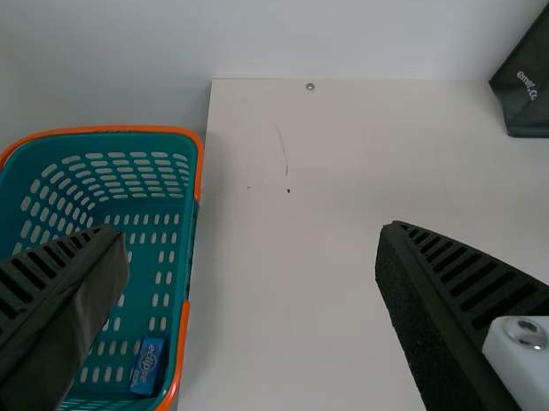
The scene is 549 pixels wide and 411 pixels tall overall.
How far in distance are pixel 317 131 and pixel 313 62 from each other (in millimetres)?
125

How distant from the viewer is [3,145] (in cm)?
66.0

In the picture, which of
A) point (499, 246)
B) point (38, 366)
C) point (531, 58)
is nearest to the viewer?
point (38, 366)

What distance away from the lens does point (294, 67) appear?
584mm

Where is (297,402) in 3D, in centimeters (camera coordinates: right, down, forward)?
(2.5, 21.7, 38.0)

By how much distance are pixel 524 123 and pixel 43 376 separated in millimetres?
649

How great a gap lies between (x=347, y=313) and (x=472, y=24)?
46.5 cm

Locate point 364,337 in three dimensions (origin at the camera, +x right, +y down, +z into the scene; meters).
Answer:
(0.106, 0.156, 0.411)

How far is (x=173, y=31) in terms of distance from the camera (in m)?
0.522

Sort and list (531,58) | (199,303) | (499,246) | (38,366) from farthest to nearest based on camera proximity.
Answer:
(531,58)
(499,246)
(199,303)
(38,366)

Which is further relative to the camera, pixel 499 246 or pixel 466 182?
pixel 466 182

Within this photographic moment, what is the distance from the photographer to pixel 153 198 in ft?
2.079

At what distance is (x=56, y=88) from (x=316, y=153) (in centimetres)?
48.6

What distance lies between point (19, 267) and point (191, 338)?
1.172 feet

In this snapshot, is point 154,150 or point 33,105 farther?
point 33,105

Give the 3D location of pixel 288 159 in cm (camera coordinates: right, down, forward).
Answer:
(2.2, -7.0, 52.7)

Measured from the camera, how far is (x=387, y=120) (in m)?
0.560

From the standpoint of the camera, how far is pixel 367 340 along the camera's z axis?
0.409m

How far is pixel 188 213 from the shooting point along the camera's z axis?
1.370 ft

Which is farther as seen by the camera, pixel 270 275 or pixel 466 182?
pixel 466 182

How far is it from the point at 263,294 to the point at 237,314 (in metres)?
0.041

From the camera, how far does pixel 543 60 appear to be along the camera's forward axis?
48.2 centimetres

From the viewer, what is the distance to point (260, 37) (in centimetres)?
53.3
